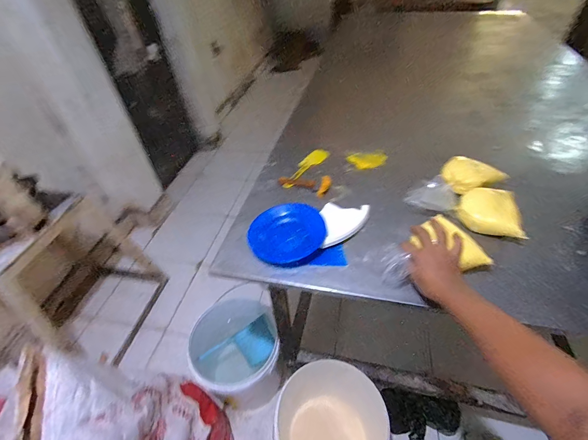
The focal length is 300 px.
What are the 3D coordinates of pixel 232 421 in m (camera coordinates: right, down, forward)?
(-0.233, 0.757, 1.118)

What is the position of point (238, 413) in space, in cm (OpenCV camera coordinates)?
(-21.9, 76.9, 118.2)

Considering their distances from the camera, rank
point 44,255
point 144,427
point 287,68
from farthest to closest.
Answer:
point 287,68 → point 44,255 → point 144,427

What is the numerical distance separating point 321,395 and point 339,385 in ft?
0.253

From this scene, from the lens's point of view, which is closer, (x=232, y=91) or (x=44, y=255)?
(x=44, y=255)

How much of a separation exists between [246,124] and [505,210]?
7.278ft

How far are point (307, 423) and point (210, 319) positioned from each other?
525mm

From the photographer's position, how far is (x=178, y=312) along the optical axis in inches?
59.45

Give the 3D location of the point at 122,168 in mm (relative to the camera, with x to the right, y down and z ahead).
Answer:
(-980, -295, 1701)

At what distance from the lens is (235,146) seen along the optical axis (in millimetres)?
2494

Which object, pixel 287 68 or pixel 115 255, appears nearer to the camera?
pixel 115 255

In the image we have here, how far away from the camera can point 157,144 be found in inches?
82.18

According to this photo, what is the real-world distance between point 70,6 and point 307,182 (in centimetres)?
145.1

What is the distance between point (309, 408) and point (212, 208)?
1143mm

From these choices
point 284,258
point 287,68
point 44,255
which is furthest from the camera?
point 287,68

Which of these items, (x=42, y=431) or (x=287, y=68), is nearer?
(x=42, y=431)

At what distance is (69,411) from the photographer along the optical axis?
62.2 centimetres

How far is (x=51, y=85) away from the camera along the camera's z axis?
4.467ft

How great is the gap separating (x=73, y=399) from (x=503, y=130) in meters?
1.332

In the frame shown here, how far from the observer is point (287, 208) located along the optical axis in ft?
2.121

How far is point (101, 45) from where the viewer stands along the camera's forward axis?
65.42 inches

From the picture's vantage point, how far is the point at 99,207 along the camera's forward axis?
5.307 feet

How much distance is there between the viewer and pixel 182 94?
7.186 feet
